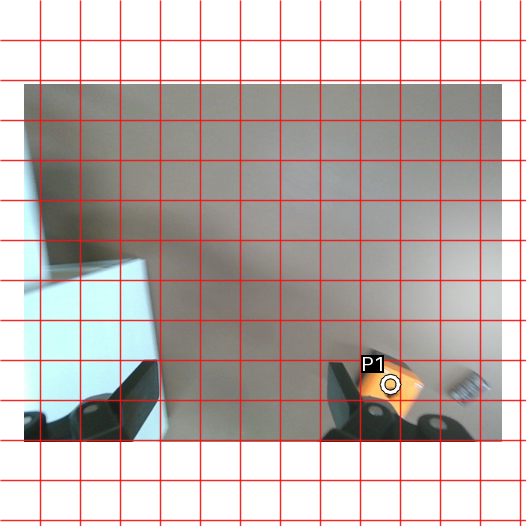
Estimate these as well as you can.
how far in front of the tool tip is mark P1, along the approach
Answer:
0.297 meters
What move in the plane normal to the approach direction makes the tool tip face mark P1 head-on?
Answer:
right by 0.224 meters and down by 0.178 meters
